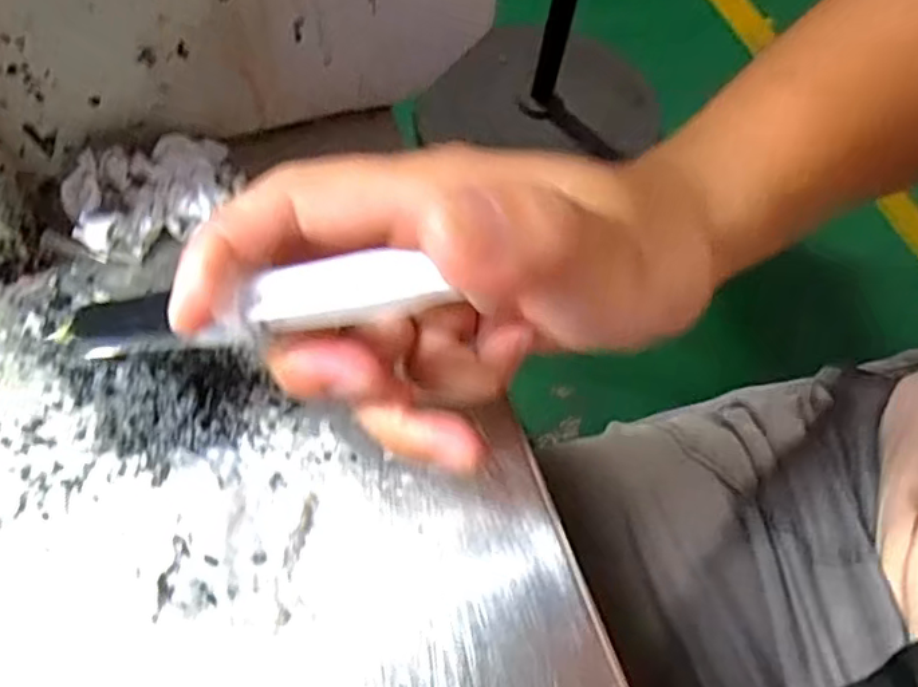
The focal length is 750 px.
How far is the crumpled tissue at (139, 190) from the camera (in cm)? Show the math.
Endpoints: (63, 210), (242, 177)
Actual size ~ 7.0 cm
Apparent size = sqrt((242 - 63)**2 + (210 - 177)**2) = 182 px
Depth = focal length * actual size / apparent size = 750 * 7.0 / 182 = 28.8 cm
